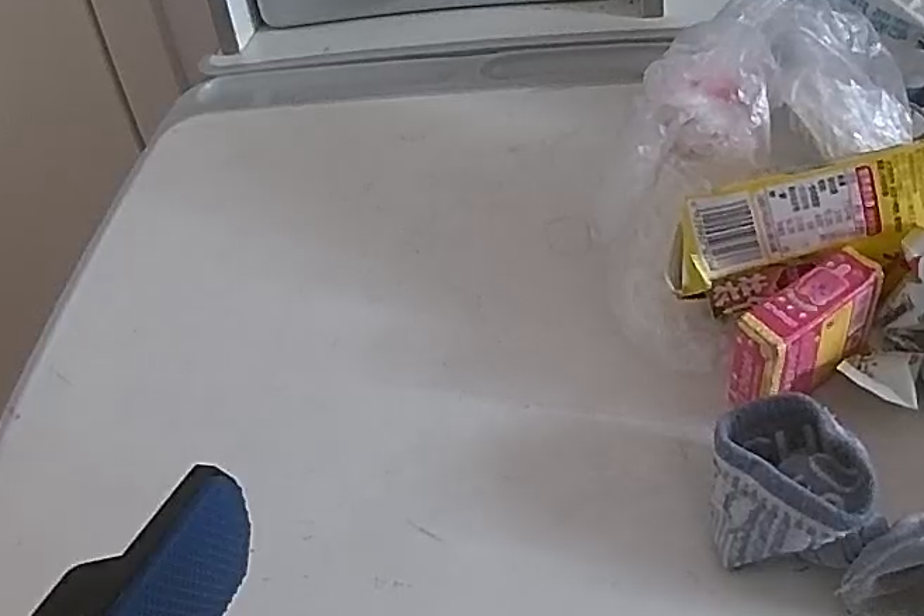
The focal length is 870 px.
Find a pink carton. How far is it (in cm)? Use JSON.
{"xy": [805, 322], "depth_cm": 24.9}
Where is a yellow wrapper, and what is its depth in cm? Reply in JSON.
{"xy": [882, 203], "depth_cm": 25.7}
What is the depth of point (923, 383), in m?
0.265
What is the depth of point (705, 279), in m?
0.275
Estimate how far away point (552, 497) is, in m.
0.255
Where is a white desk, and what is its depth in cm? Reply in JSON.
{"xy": [376, 301], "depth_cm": 32.3}
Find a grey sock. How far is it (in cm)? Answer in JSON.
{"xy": [798, 498], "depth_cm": 21.6}
